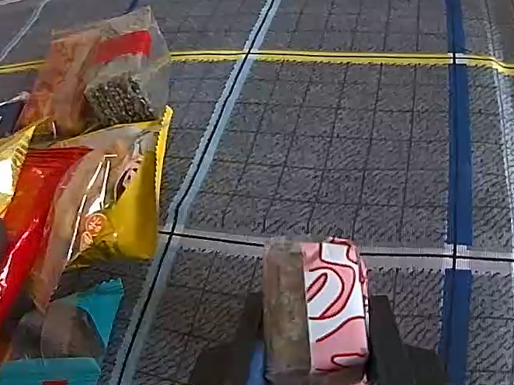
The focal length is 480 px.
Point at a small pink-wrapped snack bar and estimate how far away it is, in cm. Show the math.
Location: (314, 283)
Endpoints: (263, 323), (366, 323)
Size in pixels = 366 − 263 = 103 px
True size ≈ 2.3 cm
Distance = focal length × true size ÷ size in pixels = 480 × 2.3 ÷ 103 = 10.7 cm
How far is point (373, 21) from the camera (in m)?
0.245
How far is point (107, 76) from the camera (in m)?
0.188
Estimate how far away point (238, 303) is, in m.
0.156
